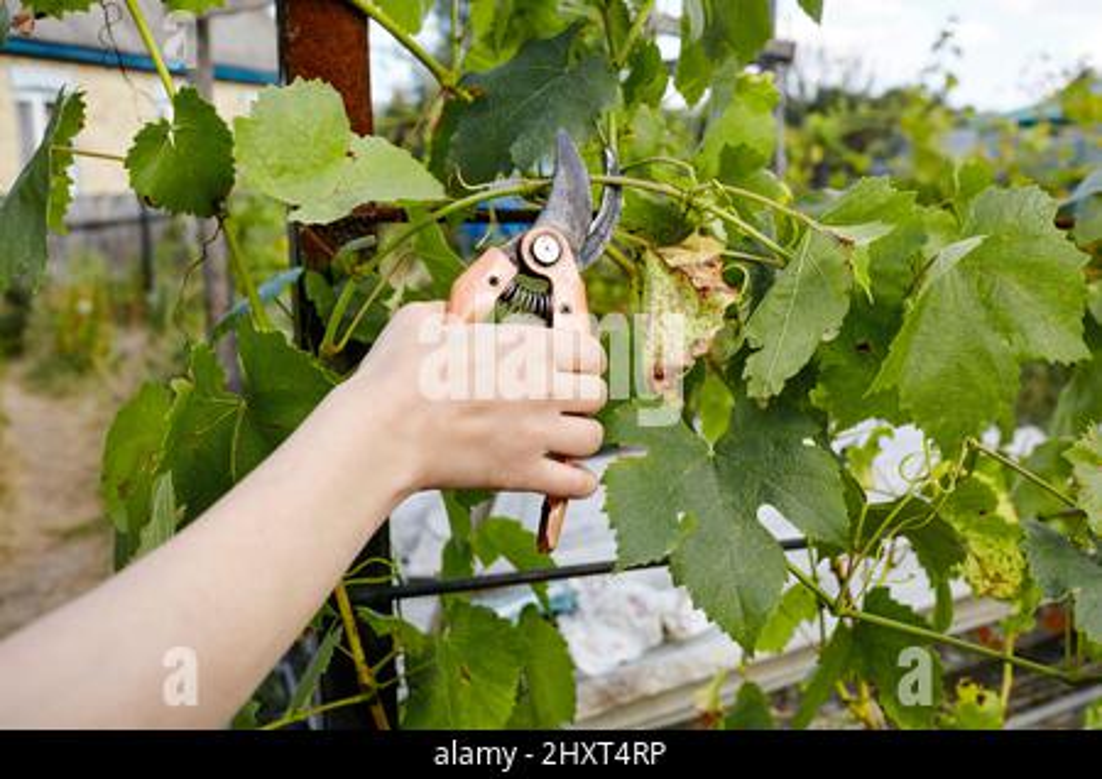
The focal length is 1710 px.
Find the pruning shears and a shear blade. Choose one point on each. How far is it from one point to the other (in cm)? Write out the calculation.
Pruning shears: at (547, 268), depth ~ 75.3 cm
Shear blade: at (569, 197), depth ~ 79.1 cm
Offset in the image plane ~ 3.7 cm
Depth offset = 79.1 - 75.3 = 3.8 cm
Total distance = sqrt(offset in the image plane**2 + depth offset**2) = sqrt(3.7**2 + 3.8**2) = 5.3 cm
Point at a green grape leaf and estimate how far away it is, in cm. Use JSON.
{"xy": [988, 317], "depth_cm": 84.5}
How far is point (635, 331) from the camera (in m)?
0.855
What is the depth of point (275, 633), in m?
0.633
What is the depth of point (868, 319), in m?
0.883
